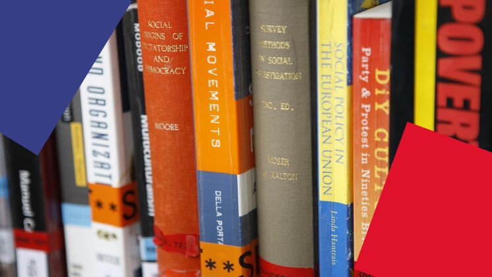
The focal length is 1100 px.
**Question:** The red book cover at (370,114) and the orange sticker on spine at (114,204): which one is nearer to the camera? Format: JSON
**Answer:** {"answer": "red book cover"}

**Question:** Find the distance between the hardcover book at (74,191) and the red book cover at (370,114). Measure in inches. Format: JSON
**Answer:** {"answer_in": 10.0}

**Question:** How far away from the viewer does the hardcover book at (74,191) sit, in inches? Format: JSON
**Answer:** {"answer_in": 31.9}

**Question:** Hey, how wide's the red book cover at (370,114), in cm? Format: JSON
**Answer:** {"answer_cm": 2.0}

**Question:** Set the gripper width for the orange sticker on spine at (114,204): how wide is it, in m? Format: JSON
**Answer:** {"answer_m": 0.036}

